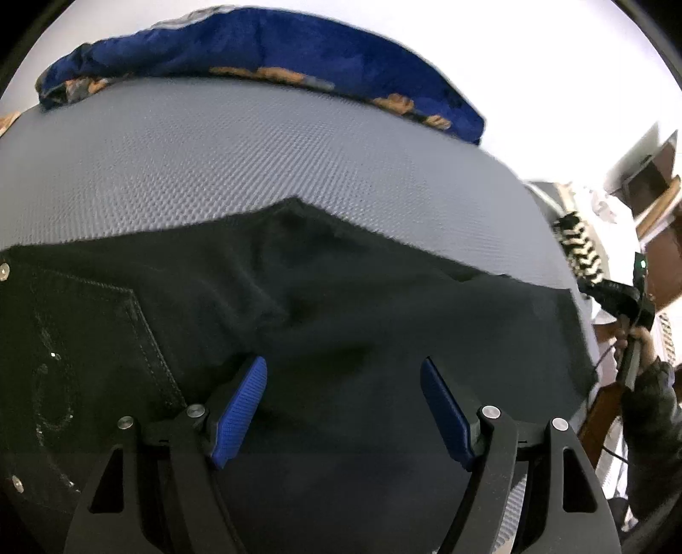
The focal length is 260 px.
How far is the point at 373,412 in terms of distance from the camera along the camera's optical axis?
0.13 m

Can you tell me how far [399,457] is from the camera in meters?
0.12

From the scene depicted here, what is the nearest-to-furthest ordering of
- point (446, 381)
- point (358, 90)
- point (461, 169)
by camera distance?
1. point (446, 381)
2. point (358, 90)
3. point (461, 169)

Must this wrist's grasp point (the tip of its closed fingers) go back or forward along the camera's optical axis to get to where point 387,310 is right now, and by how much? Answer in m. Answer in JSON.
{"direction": "forward", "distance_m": 0.031}

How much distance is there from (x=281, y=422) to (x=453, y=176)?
36.2 cm

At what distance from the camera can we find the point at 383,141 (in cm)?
28.9

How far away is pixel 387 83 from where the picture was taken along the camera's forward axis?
0.29 meters

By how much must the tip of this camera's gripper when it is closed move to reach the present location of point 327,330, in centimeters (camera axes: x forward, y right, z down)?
(1.0, -0.7, -1.2)

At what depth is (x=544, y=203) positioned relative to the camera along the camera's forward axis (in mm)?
648

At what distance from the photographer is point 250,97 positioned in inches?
9.29

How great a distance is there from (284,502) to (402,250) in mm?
183

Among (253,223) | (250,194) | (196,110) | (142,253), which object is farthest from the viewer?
(196,110)

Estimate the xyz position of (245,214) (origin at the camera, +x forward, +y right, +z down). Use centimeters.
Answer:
(14.5, -5.7, -4.4)

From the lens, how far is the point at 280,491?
0.09m

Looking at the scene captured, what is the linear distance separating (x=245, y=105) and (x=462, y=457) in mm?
336

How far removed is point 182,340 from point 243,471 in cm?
6.9

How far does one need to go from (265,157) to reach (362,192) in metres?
0.09

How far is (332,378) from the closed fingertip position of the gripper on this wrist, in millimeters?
13

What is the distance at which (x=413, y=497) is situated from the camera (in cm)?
11.0

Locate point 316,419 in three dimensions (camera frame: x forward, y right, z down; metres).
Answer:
(0.118, -0.012, 0.065)

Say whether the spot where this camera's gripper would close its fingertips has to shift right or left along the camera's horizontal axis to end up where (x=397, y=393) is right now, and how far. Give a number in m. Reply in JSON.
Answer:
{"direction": "right", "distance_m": 0.032}

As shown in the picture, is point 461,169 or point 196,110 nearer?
point 196,110

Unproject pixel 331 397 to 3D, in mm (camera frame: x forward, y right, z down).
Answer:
(126, -5, 56)

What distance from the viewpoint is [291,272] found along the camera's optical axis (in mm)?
149

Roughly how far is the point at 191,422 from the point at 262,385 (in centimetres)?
4.6

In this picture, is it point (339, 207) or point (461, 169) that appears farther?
point (461, 169)

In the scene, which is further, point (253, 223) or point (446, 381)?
point (253, 223)
